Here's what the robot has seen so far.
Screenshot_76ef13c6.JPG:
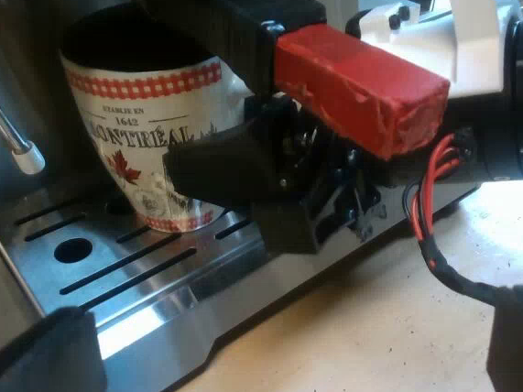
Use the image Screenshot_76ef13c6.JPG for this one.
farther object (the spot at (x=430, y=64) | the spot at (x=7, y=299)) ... spot at (x=7, y=299)
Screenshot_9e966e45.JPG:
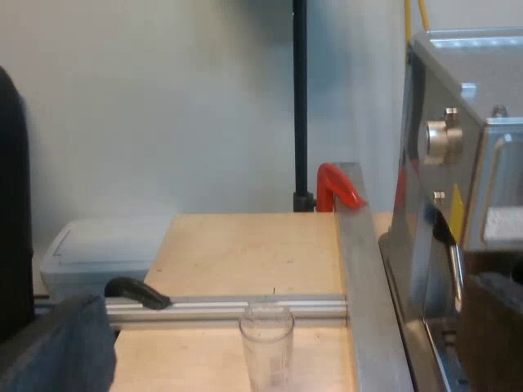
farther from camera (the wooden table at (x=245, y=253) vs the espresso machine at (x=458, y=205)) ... wooden table
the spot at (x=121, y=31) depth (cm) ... 97
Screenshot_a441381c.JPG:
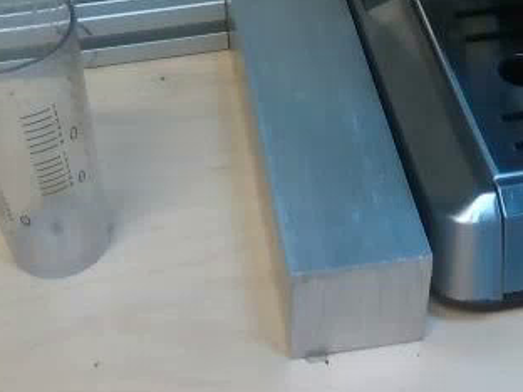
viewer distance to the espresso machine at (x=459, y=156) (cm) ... 36
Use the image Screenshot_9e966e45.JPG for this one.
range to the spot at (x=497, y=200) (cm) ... 33
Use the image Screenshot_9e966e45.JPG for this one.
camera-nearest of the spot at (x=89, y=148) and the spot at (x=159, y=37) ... spot at (x=159, y=37)
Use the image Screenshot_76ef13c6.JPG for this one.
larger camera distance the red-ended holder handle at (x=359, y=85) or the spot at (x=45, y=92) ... spot at (x=45, y=92)
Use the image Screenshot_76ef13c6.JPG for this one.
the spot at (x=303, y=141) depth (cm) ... 19
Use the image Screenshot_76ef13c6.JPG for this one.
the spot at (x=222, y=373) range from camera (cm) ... 29
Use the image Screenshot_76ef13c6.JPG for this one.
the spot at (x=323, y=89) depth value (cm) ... 15
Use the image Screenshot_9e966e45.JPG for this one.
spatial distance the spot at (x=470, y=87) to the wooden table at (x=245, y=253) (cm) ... 45
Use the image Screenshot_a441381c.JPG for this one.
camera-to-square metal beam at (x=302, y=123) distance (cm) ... 39
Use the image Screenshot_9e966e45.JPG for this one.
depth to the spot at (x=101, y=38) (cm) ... 99
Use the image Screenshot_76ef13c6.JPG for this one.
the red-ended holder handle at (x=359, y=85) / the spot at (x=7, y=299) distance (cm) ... 21
